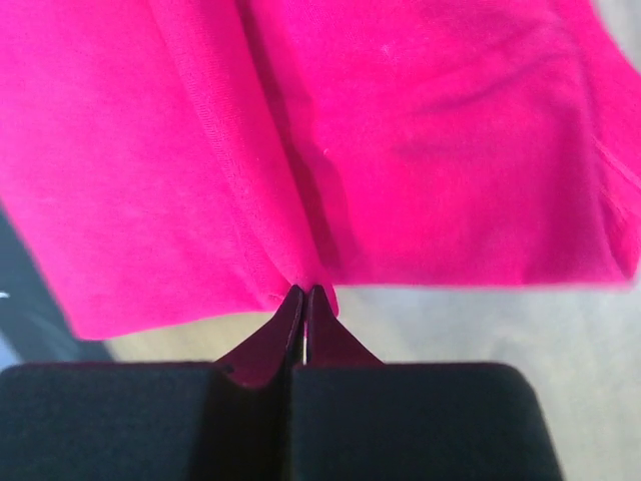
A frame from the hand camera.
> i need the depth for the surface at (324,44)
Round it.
Approx. 5 in
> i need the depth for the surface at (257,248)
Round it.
Approx. 7 in
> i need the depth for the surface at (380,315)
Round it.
Approx. 7 in
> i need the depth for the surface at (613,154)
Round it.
Approx. 5 in
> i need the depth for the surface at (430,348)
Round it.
Approx. 7 in
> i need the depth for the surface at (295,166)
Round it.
Approx. 6 in
